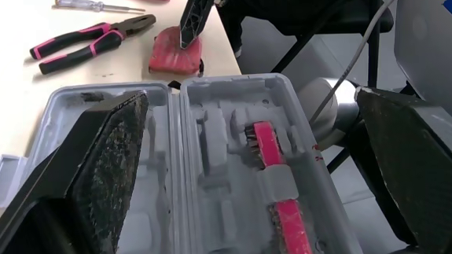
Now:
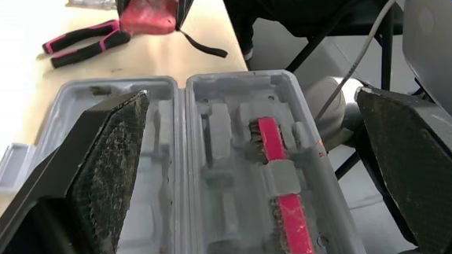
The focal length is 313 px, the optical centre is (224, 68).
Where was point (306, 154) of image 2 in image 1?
[302, 158]
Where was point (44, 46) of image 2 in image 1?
[31, 50]
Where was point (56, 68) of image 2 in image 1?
[44, 74]
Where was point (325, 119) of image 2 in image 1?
[318, 121]
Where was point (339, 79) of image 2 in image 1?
[332, 81]
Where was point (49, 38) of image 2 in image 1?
[36, 42]
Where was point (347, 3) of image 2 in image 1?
[335, 2]
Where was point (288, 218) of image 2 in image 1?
[286, 224]
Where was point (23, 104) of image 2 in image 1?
[12, 112]
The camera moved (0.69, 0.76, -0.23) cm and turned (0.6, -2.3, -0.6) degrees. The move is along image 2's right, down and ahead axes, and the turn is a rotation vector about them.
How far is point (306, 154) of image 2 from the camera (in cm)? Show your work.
Match in image 1: (302, 158)
Lens distortion: small
Corrected for the turn = (302, 158) rotated by (-0.6, 2.3, 0.6) degrees = (315, 163)
Parallax in x = 315 − 306 = 9 px, too small to triangulate
Depth by eye ≈ 26.8 cm
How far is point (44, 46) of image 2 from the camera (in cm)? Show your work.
Match in image 1: (31, 50)
Lens distortion: small
Corrected for the turn = (31, 50) rotated by (-0.6, 2.3, 0.6) degrees = (48, 52)
Parallax in y = 52 − 46 = 6 px, too small to triangulate
Depth by eye ≈ 35.8 cm
